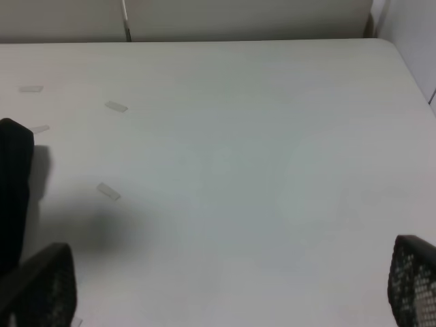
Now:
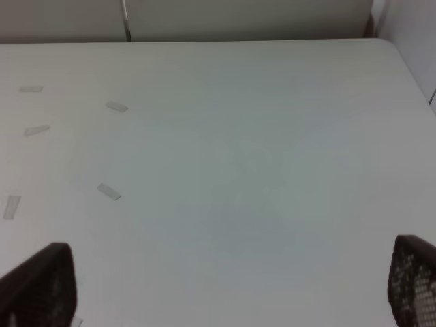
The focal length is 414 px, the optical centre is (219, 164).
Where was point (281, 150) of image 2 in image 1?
[281, 151]
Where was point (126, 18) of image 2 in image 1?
[126, 18]
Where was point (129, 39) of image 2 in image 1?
[129, 39]
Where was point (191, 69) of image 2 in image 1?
[191, 69]
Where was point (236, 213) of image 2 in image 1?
[235, 213]
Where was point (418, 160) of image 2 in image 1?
[418, 160]
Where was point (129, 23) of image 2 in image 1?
[128, 23]
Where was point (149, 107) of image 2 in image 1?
[149, 108]
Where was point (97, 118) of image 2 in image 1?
[96, 118]
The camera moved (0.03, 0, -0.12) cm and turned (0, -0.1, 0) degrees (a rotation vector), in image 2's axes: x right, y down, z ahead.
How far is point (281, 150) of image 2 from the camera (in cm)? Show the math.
Match in image 1: (281, 151)
Lens distortion: small
With the camera's turn undone = (281, 151) rotated by (0, 0.1, 0) degrees = (282, 151)
Parallax in x = 282 − 281 = 1 px, too small to triangulate
Estimated depth ≈ 51.1 cm
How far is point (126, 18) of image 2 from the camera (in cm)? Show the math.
Match in image 1: (126, 18)
Lens distortion: small
With the camera's turn undone = (126, 18) rotated by (0, 0.1, 0) degrees = (127, 18)
Parallax in x = 127 − 126 = 1 px, too small to triangulate
Estimated depth ≈ 65.4 cm
